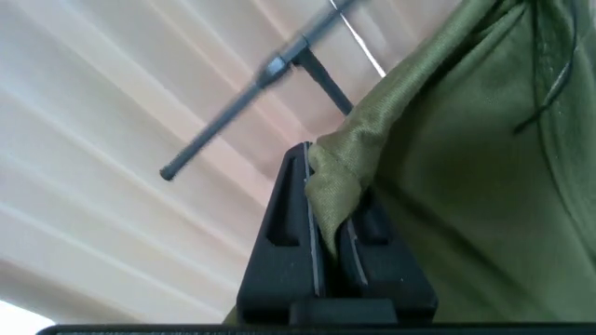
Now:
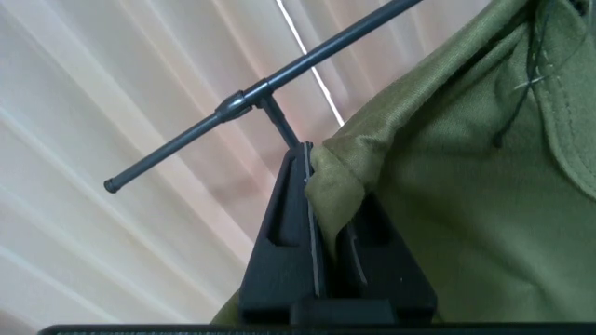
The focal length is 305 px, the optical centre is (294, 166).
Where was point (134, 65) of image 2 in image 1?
[165, 53]
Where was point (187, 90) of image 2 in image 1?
[220, 69]
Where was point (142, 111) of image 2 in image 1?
[181, 98]
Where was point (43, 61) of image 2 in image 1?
[83, 66]
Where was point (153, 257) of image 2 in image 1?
[214, 240]
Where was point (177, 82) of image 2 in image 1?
[208, 62]
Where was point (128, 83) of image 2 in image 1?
[162, 72]
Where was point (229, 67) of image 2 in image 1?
[258, 36]
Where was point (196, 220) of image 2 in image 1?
[249, 199]
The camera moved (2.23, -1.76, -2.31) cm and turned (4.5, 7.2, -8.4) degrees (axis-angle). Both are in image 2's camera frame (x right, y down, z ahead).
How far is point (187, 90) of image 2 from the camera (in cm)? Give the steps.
Same point in image 1: (220, 69)
Lens distortion: small
Without the rotation = (220, 69) rotated by (-4.5, -7.2, 8.4) degrees = (194, 79)
Disparity in y = 79 - 90 = -11 px
Pixels from centre = 79 - 166 = -87 px
Depth = (focal length · move down - pixels from centre · move ahead) / disparity = (305 · (-1.76) - (-87) · (-2.31)) / (-11) = (-536.8 - 200.97) / (-11) = -737.77 / (-11) = 67.1 cm
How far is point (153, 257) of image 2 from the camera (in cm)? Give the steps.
Same point in image 1: (214, 240)
Lens distortion: small
Without the rotation = (214, 240) rotated by (-4.5, -7.2, 8.4) degrees = (157, 253)
Disparity in x = 157 - 153 = 4 px, too small to triangulate
Estimated depth ≈ 88.7 cm
